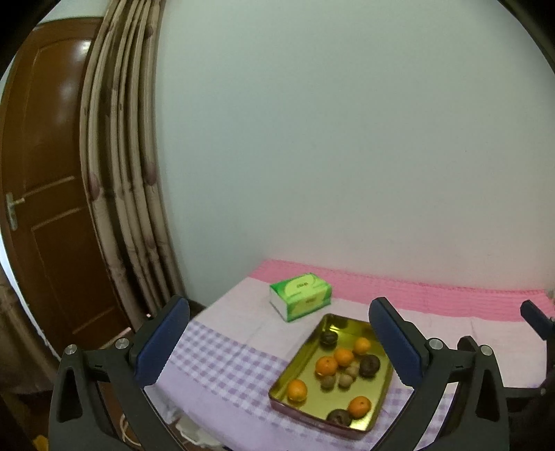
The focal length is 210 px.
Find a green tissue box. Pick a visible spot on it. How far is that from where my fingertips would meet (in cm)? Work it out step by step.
Where the fingertips would meet: at (278, 290), depth: about 13.1 cm
Green tissue box: at (300, 291), depth: about 50.5 cm
Ahead = object depth - fingertip depth = 50.5 - 13.1 = 37.4 cm
Right of the fingertips: about 5.2 cm
Down from the fingertips: about 10.2 cm
Straight-line distance = sqrt(ahead^2 + right^2 + down^2) = sqrt(37.4^2 + 5.2^2 + 10.2^2) = 39.1 cm
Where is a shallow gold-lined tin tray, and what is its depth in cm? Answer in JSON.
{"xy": [378, 399], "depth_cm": 26.0}
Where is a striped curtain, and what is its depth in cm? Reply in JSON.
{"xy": [118, 173], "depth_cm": 78.4}
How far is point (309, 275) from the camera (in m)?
0.565
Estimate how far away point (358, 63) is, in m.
0.434
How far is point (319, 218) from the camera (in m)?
0.668
